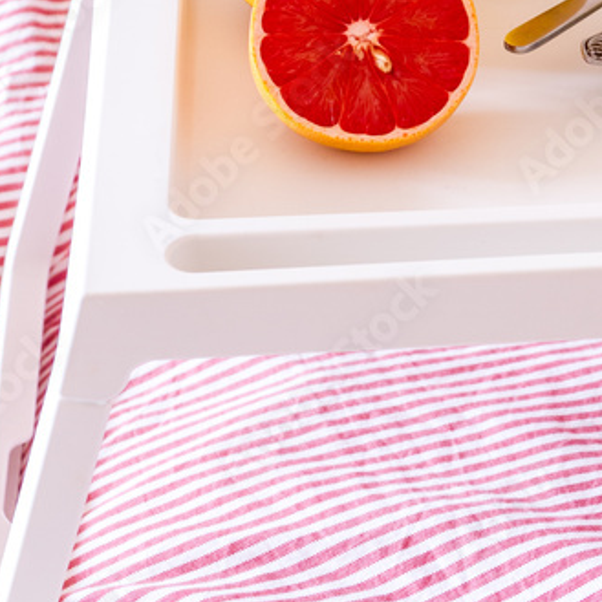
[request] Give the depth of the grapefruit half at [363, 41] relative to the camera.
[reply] Its depth is about 34.8 inches.
